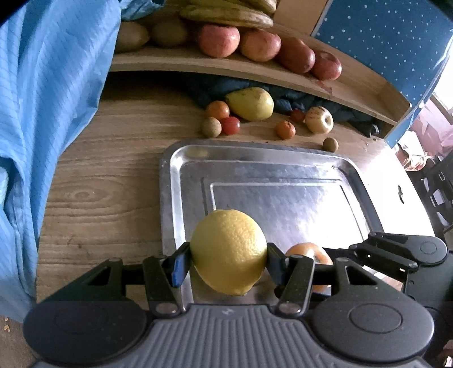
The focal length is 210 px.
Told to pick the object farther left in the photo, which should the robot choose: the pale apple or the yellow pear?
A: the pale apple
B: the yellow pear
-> B
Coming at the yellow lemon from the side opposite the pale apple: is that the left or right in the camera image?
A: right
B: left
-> B
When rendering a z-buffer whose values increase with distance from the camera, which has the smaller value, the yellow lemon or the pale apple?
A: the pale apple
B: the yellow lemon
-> B
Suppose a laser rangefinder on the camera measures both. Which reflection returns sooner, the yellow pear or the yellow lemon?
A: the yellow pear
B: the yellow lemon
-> B
